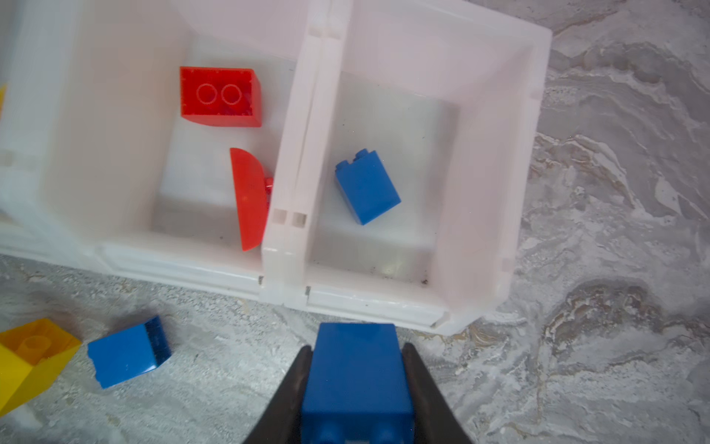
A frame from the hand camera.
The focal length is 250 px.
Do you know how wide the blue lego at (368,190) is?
approximately 0.033 m
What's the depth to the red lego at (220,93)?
approximately 0.173 m
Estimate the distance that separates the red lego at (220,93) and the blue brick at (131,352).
approximately 0.180 m
